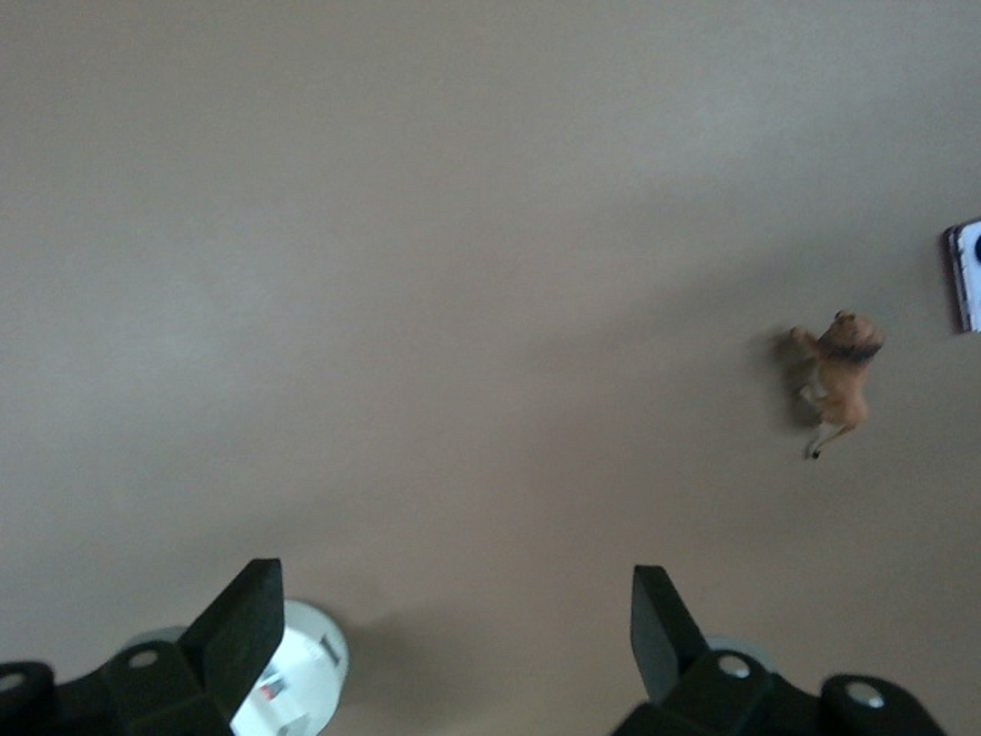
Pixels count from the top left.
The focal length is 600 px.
Q: Would rotating the camera to the right push the lion near x=834, y=376 further from the centre of view?
A: no
Q: If I want a cropped picture showing the lion near x=834, y=376 without the white cup near x=299, y=684, should I cut from the left or right side?
A: left
Q: Suppose someone pokes the white cup near x=299, y=684 so it slides right in the picture; does it go away from the centre or toward the centre of the frame?
A: toward the centre
Q: With y growing downward, would a filter keeping objects whose y is greater than the y of the lion near x=834, y=376 keep the white cup near x=299, y=684?
A: yes
